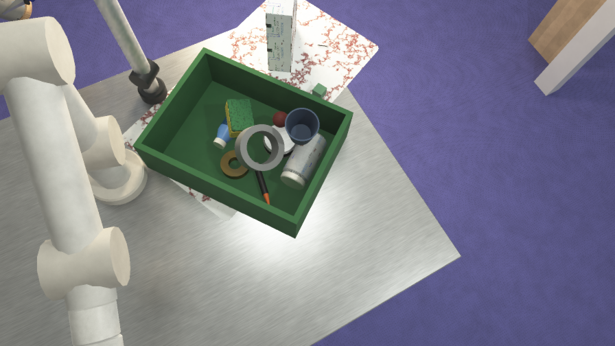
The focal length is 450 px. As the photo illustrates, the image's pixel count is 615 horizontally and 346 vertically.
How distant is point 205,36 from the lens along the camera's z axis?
2.11 meters

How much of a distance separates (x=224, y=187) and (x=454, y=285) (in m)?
1.14

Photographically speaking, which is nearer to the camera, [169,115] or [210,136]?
[169,115]

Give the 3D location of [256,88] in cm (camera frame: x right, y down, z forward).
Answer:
(-12.8, -21.1, 112.1)

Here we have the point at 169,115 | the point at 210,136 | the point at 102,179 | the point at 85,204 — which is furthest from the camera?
the point at 210,136

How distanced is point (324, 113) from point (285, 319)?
0.48 meters

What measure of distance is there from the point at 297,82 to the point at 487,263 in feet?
3.60

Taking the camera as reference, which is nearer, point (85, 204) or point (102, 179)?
point (85, 204)

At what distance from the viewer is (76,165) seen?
2.351 ft

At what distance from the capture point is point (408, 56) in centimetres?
212.6

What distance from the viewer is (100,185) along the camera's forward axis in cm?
102.0

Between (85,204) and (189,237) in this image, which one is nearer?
(85,204)

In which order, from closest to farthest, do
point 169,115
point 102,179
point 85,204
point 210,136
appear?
point 85,204, point 102,179, point 169,115, point 210,136

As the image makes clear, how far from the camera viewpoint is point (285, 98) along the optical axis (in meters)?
1.10

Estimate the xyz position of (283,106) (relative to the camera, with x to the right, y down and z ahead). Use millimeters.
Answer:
(-60, -169, 1133)

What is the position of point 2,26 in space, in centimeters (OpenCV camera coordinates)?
(-44.5, -21.4, 65.3)

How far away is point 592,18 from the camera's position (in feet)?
5.60

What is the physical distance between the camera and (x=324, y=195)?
1084 mm

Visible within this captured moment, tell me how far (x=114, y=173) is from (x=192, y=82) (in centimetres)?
28.4

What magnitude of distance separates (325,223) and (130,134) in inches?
21.09

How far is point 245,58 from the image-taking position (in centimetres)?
122.6

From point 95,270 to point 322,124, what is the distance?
0.62 meters

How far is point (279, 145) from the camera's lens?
103.2 centimetres
